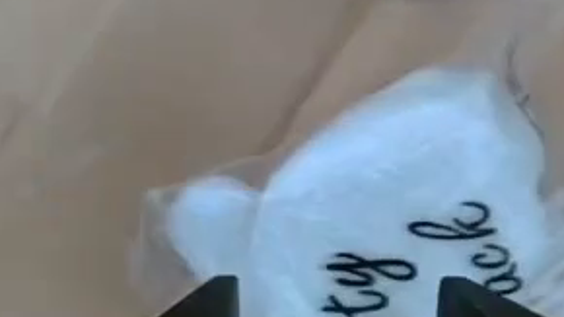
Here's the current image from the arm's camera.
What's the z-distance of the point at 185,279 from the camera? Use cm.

Approximately 14.7 centimetres

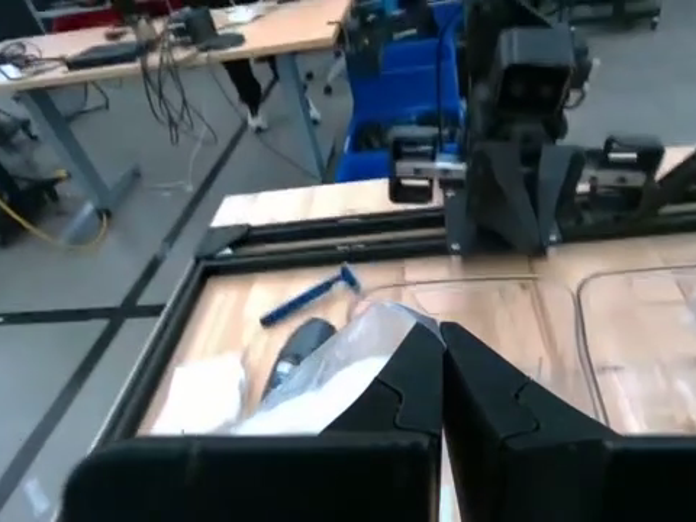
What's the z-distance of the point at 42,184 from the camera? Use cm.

Approximately 274.0 centimetres

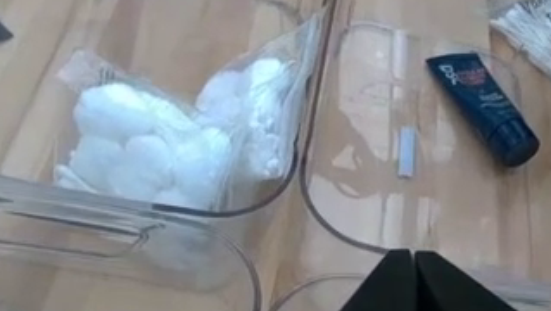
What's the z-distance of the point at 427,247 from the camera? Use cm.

Approximately 32.9 centimetres

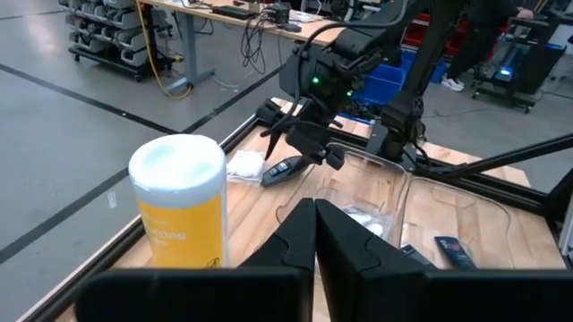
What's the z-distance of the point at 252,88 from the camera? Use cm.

Approximately 301.9 centimetres

